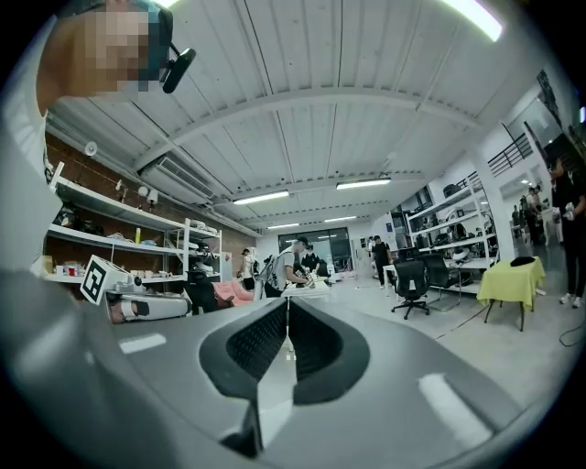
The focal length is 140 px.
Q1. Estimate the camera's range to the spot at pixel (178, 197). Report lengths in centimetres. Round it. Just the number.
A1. 246

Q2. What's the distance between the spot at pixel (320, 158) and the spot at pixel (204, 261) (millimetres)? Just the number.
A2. 3325

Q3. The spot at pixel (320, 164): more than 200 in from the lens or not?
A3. No.

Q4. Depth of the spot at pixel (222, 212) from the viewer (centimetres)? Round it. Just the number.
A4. 420

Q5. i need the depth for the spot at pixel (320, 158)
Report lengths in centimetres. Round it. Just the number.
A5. 242

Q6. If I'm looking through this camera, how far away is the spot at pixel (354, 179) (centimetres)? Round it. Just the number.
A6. 307

